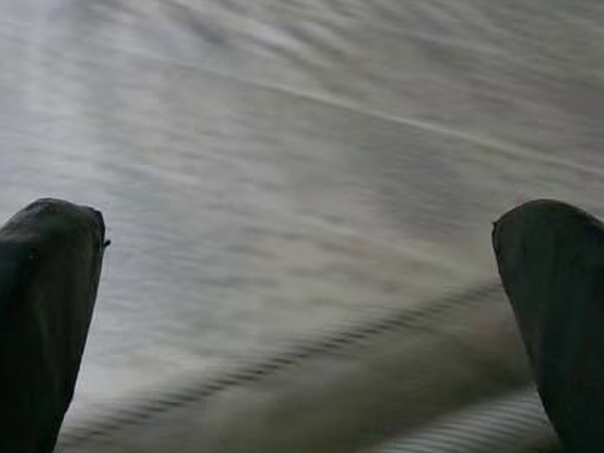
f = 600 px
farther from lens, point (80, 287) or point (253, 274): point (253, 274)
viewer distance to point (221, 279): 30.0 centimetres
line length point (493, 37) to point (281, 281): 28.3 centimetres
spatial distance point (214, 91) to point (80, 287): 33.0 centimetres
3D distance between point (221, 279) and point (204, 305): 1.7 centimetres
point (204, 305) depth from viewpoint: 28.9 centimetres
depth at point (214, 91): 40.5 centimetres
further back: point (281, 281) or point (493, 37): point (493, 37)
